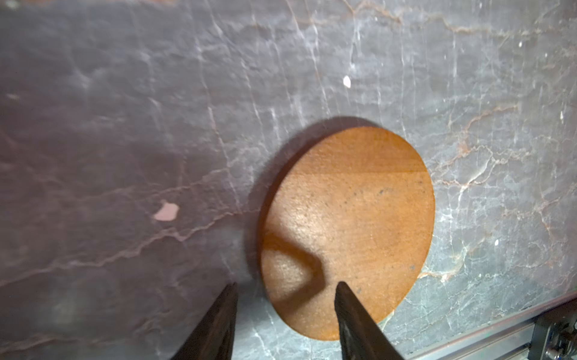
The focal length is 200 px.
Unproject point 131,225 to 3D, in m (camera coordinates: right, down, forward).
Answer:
(-0.061, 0.018, 0.081)

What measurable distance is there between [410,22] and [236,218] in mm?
136

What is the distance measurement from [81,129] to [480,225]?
25.5cm

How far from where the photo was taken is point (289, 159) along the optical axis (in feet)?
0.326

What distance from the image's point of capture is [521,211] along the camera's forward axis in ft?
0.608

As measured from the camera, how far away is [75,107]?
0.070 metres

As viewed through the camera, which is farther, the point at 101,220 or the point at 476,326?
the point at 476,326

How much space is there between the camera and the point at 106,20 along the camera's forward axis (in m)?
0.069

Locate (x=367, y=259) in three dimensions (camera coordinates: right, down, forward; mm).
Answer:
(45, 42, 114)

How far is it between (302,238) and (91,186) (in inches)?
3.36

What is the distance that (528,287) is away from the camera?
21.1cm

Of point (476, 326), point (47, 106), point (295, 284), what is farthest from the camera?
point (476, 326)

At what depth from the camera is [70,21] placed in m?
0.066

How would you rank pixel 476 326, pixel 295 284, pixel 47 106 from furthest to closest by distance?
pixel 476 326, pixel 295 284, pixel 47 106

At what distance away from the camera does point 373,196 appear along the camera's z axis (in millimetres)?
108

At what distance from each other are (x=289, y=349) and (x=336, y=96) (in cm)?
13.3

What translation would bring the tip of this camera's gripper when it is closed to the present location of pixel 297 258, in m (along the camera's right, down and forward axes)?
(0.006, -0.015, 0.003)

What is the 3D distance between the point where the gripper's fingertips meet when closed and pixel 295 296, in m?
0.008

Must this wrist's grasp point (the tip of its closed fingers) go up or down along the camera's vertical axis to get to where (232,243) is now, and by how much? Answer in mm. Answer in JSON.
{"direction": "up", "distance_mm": 22}

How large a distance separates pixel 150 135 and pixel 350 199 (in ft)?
0.301

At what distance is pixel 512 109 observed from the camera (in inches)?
6.21

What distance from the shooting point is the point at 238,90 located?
8.7 cm

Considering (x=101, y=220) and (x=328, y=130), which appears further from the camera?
(x=328, y=130)

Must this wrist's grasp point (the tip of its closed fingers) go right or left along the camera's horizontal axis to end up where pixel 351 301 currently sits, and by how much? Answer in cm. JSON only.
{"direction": "right", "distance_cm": 2.6}

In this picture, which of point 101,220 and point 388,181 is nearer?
point 101,220

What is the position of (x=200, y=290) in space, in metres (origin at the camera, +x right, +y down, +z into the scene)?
(-0.040, 0.048, 0.094)

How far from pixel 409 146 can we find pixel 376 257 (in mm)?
60
